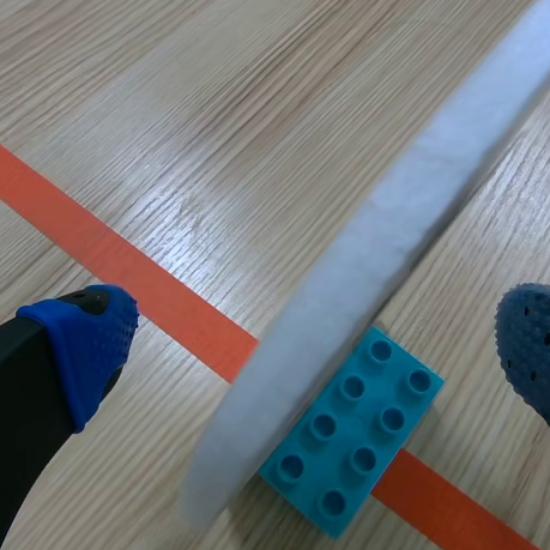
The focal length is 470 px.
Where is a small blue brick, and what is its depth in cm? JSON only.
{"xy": [327, 465], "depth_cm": 14.5}
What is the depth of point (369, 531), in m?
0.158
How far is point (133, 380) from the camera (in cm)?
17.6
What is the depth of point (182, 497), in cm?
15.7
